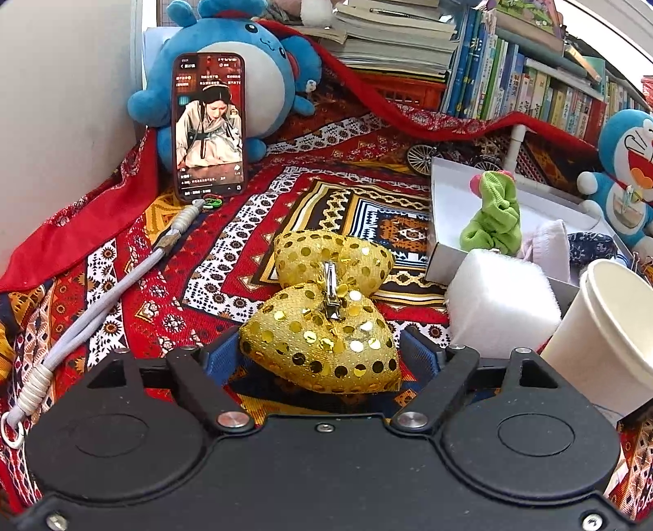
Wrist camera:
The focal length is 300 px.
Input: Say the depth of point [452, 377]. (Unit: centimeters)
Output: 7.8 centimeters.
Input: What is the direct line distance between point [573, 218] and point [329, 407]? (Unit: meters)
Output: 0.444 meters.
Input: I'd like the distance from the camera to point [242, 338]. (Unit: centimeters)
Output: 13.0 centimeters.
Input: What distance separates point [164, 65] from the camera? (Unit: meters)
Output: 0.264 meters.
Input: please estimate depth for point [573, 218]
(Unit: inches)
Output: 13.5 inches.
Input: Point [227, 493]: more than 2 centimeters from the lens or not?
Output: Yes.
